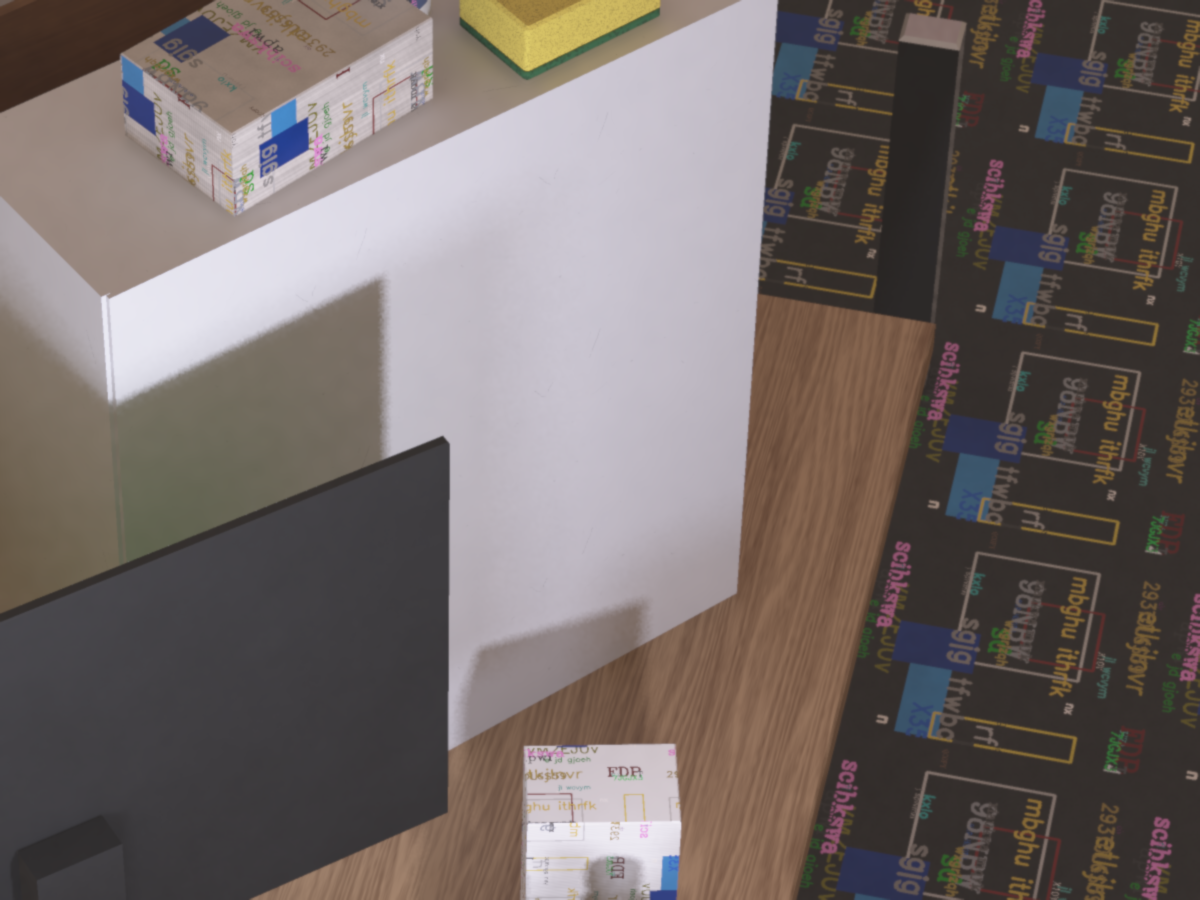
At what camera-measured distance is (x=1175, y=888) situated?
402.6cm

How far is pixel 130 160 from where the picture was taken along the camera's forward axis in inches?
105.66

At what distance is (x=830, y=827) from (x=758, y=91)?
1.324 m

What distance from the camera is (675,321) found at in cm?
296.1

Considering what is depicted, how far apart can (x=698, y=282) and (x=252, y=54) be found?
41.5 centimetres

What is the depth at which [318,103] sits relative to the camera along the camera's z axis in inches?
104.32

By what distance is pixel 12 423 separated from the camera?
2.797 m

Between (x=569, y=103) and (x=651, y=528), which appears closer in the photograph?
(x=569, y=103)

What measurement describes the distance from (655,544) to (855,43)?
6.007ft

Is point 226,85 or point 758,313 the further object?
point 758,313

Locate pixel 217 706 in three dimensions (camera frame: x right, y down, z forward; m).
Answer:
(-0.223, 0.149, 2.667)

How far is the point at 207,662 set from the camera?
8.650 feet

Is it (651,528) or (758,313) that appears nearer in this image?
(651,528)

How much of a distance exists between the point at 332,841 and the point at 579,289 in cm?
37.9

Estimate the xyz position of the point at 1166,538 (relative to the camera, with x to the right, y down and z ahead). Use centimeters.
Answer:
(53.7, 8.4, 433.4)

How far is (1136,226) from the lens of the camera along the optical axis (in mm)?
4650

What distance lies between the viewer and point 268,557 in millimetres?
2607
